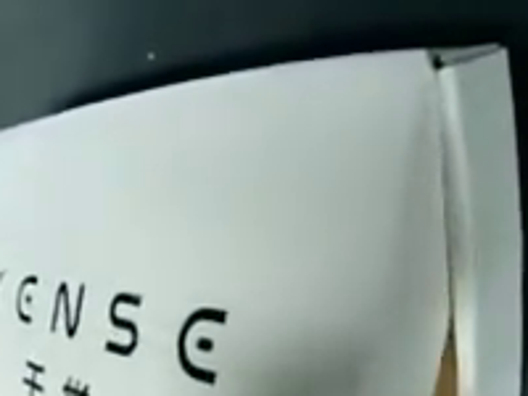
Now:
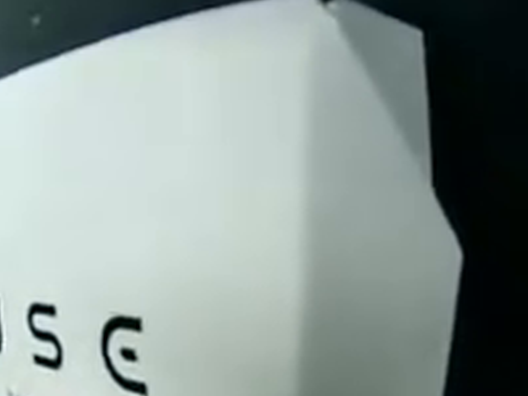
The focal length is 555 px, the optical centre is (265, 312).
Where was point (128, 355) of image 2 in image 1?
moved
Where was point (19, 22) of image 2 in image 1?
[123, 63]
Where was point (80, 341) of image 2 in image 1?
moved
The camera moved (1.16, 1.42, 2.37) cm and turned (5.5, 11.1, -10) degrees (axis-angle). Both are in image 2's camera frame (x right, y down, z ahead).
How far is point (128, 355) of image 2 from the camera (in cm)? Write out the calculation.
Match in image 1: it moved, so can't triangulate
Depth by eye ≈ 10.4 cm
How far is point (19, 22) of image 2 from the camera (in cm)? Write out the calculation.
Match in image 1: (123, 63)
Lens distortion: too large to triangulate
Depth by eye ≈ 15.7 cm
